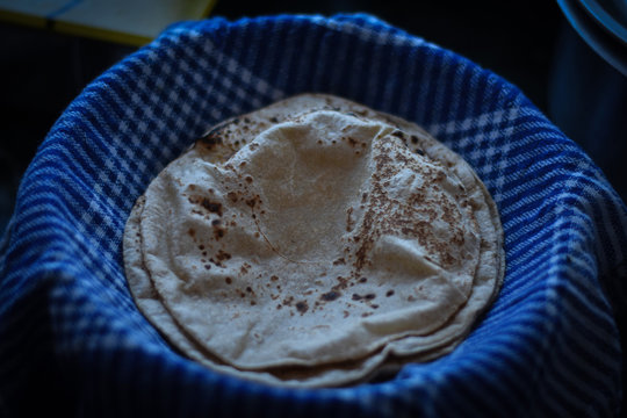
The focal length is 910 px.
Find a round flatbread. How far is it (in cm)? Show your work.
Location: (312, 244)
Edges: (124, 251), (501, 237)
Size in pixels = √((501 - 124)² + (251 - 237)²) = 377 px
Actual size ≈ 18.0 cm
Distance from the camera = focal length × actual size / size in pixels = 910 × 18.0 / 377 = 43.4 cm
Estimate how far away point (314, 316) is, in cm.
41.7
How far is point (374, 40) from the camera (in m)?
0.52
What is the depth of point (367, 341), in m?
0.40
